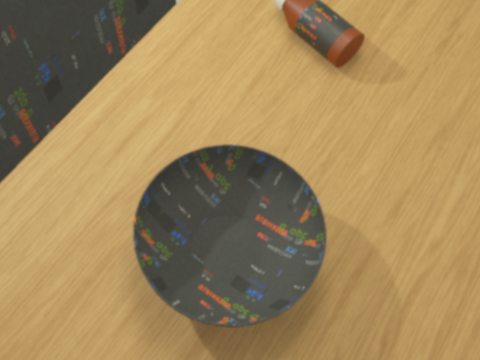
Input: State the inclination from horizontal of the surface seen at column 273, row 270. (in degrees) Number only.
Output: 31
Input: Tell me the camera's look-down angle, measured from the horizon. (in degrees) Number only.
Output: 63
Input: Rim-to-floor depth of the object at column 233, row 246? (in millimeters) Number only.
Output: 64
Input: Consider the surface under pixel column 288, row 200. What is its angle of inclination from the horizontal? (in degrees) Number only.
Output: 48
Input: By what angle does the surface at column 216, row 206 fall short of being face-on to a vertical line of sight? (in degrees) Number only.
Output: 28
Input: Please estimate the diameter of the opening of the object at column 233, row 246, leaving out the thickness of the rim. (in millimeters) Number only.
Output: 193
